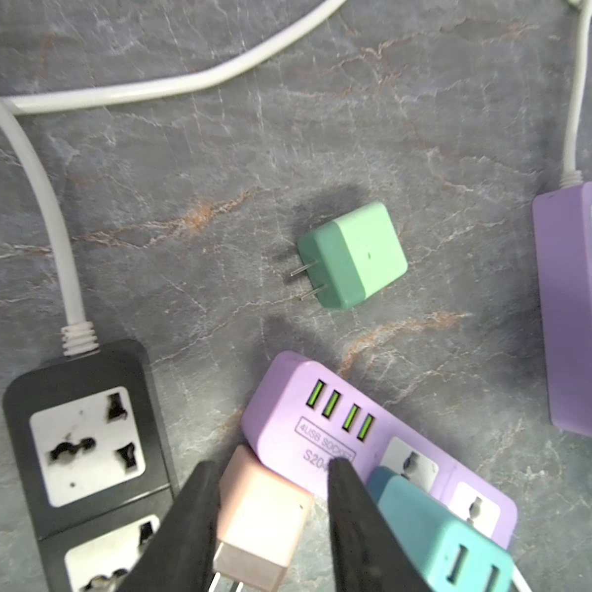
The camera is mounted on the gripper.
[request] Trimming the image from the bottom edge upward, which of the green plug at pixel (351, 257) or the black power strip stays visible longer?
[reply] the green plug
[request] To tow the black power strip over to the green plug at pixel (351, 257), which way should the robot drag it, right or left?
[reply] right
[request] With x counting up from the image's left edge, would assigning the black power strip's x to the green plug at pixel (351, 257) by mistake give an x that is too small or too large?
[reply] too small
